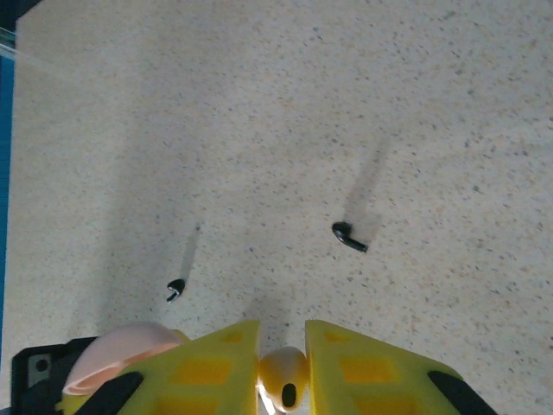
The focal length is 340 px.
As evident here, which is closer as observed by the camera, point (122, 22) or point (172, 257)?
point (172, 257)

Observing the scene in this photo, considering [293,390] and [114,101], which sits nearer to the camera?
[293,390]

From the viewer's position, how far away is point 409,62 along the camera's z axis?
0.256 metres

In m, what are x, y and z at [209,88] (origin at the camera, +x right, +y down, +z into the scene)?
(-0.073, -0.131, 0.362)

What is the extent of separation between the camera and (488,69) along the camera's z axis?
0.229 m

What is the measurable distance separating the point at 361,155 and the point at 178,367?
0.763 ft

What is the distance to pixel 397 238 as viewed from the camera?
251 mm

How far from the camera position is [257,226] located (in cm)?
31.6

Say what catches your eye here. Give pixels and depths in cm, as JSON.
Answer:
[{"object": "dark earbud", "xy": [349, 238], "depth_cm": 26.7}, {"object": "bench", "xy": [432, 104], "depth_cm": 24.5}]

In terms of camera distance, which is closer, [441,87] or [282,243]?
[441,87]

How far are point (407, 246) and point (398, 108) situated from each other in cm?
10.5

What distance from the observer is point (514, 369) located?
209 millimetres

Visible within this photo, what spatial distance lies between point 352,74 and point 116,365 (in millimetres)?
260

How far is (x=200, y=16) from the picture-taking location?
37.7cm

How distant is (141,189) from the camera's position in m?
0.408

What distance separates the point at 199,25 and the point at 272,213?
0.238 meters

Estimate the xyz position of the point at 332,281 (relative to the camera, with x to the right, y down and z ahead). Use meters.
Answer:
(0.044, 0.057, 0.275)

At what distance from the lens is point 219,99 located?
35.3cm
